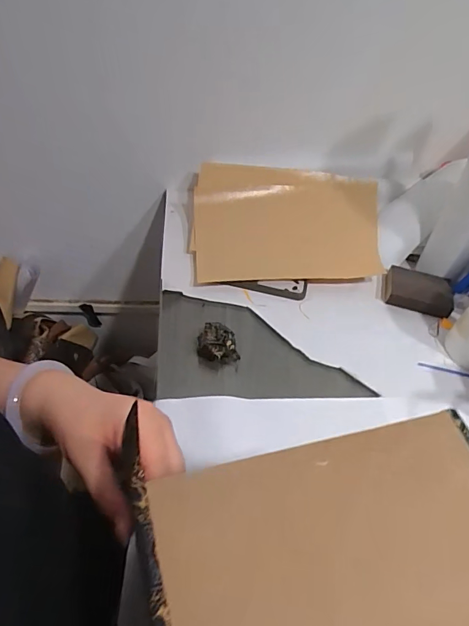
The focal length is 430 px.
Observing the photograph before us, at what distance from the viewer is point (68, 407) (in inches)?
13.00

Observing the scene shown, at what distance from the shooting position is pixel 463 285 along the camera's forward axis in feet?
2.34

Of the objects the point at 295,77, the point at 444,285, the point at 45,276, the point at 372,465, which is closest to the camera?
the point at 372,465

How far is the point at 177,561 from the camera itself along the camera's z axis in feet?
0.65

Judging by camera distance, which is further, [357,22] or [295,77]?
[295,77]

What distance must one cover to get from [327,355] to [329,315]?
0.278 feet

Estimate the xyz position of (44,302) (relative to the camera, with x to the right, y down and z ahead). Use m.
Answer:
(-0.467, -0.024, 1.056)

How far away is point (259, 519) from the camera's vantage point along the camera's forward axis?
8.52 inches

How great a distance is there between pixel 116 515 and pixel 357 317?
0.49 m

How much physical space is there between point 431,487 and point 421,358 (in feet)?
1.41

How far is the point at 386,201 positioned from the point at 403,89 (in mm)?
183

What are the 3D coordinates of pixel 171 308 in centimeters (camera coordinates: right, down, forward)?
(-9.6, -0.6, 65.7)

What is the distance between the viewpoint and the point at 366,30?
1.815ft

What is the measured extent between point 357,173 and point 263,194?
19.3 centimetres

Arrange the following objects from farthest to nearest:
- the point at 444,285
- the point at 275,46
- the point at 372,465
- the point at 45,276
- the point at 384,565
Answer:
the point at 45,276
the point at 444,285
the point at 275,46
the point at 372,465
the point at 384,565

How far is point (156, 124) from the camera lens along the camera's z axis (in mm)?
675

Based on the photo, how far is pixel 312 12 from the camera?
46.4 cm

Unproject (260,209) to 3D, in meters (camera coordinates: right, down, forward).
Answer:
(0.043, -0.170, 0.743)

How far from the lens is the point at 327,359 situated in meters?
0.61

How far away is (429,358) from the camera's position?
0.63m

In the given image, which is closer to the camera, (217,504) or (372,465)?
(217,504)

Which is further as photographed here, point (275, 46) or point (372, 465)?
point (275, 46)

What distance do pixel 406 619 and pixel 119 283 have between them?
36.91 inches
